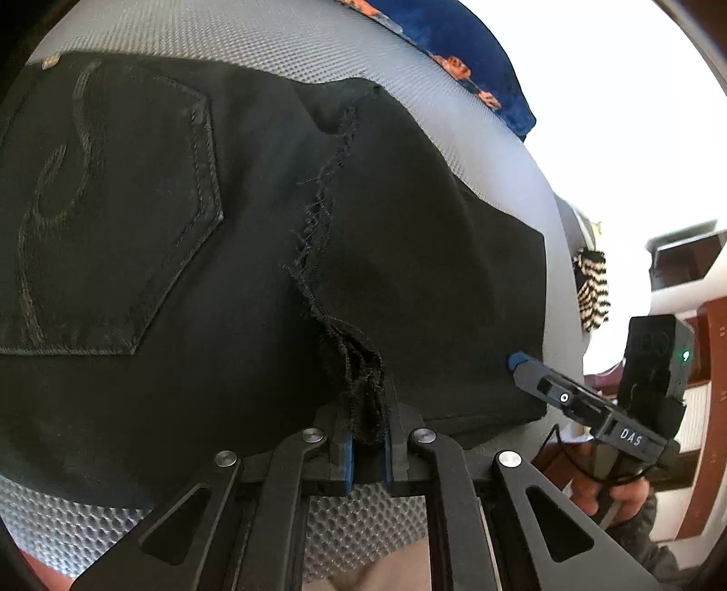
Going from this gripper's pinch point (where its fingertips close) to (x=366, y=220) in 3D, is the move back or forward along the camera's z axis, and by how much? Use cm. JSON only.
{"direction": "forward", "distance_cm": 2.8}

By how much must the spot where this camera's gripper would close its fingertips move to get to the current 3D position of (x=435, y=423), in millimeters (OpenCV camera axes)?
(45, 37, 31)

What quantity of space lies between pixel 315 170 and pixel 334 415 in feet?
0.410

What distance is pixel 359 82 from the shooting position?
156 millimetres

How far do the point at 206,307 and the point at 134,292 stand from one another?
3.3cm

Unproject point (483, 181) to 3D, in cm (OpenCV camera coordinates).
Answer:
(14.9, -15.9, 30.1)

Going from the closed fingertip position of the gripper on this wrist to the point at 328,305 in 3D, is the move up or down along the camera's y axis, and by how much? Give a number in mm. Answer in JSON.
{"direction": "up", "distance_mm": 37}

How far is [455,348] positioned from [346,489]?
5.42 inches

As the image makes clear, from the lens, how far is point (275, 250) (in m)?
0.127

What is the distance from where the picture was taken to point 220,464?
0.064 meters

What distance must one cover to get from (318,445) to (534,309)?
0.275 metres

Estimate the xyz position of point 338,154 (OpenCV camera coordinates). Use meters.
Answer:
(-0.015, -0.092, 0.150)

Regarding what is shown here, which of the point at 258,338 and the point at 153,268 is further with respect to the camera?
the point at 258,338

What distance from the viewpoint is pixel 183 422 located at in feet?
0.303

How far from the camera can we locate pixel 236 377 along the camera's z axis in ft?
0.360

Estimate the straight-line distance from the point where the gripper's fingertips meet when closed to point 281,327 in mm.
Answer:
46

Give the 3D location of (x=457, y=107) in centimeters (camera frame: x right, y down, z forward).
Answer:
(14.3, -30.5, 32.6)

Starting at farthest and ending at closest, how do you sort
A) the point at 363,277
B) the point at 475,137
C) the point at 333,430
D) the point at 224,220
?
the point at 475,137, the point at 363,277, the point at 224,220, the point at 333,430

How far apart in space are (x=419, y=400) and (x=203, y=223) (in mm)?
148

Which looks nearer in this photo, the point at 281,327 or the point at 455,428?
the point at 281,327

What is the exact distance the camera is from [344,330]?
12.4 centimetres

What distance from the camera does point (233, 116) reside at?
0.108 meters

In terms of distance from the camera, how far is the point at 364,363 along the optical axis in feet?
0.384

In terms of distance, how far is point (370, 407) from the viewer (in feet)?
0.342

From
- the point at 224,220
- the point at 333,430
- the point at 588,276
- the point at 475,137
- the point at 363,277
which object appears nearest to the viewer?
the point at 333,430

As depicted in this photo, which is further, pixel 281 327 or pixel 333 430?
pixel 281 327

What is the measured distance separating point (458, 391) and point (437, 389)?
2.1 centimetres
